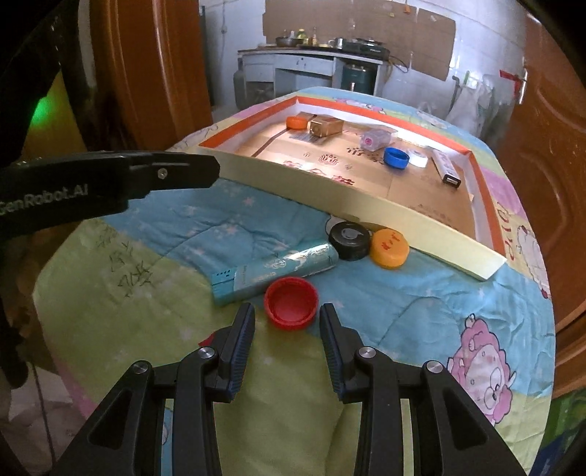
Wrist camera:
Relative to the camera, the cardboard tray sits at a depth of 17.4 cm.
The quilted bed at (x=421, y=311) has a depth from the camera of 12.6 cm.
Taking depth into account, the cardboard tray at (x=330, y=203) and the quilted bed are 10.6 cm apart.
The red cap appears at a camera distance of 12.8 cm.
From the image, the width of the red cap is estimated at 3.0 cm.
